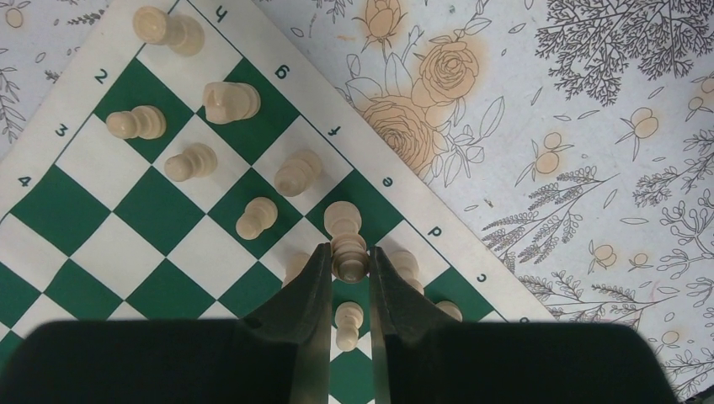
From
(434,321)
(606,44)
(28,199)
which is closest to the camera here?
(434,321)

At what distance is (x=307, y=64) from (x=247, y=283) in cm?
12.1

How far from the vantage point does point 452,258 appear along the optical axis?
193 millimetres

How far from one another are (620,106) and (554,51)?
0.042 m

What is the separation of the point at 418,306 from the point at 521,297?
140 millimetres

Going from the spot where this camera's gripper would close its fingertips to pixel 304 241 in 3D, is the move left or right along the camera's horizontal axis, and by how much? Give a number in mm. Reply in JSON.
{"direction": "left", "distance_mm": 27}

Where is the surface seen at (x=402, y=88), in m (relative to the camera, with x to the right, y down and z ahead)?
(0.020, -0.055, 0.171)

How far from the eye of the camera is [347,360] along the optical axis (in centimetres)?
21.4

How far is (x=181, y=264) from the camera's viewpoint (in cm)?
20.1

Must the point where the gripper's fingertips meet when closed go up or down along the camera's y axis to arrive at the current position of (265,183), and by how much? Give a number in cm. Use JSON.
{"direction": "up", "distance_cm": 3.1}

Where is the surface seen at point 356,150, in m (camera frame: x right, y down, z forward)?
(-0.001, -0.027, 0.179)

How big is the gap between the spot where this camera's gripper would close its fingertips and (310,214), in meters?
0.048

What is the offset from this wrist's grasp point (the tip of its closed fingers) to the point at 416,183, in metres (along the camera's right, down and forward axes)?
(0.031, -0.030, 0.033)

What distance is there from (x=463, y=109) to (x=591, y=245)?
100 mm

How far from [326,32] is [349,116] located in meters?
0.039

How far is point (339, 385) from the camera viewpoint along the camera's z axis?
0.722 ft

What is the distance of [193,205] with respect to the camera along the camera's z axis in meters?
0.190

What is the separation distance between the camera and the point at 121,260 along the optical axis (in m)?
0.201

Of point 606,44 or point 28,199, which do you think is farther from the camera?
point 28,199

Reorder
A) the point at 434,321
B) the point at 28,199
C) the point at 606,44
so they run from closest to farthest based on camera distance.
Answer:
the point at 434,321
the point at 606,44
the point at 28,199

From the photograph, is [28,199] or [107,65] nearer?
[107,65]

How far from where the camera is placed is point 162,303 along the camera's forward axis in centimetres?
20.8

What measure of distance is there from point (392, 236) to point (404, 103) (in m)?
0.068

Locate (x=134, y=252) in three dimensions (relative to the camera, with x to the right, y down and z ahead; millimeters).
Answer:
(-125, 26, 200)

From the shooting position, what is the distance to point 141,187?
7.43 inches

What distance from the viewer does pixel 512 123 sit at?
0.173 meters

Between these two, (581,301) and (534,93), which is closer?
(534,93)
